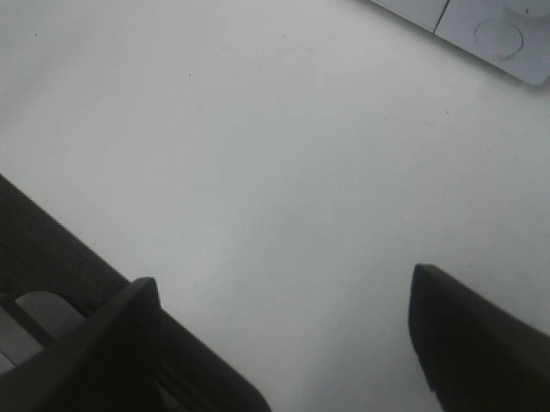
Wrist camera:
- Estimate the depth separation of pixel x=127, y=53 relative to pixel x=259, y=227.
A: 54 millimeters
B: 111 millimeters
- A
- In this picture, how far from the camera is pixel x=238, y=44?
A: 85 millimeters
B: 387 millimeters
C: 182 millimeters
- B
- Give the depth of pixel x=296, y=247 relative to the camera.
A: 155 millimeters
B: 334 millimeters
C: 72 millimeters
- B
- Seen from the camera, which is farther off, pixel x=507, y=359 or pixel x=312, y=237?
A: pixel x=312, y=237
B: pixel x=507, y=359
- A
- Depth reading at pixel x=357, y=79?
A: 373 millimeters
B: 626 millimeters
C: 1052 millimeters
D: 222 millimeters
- A
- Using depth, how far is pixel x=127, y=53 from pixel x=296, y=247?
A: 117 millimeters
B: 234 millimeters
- B
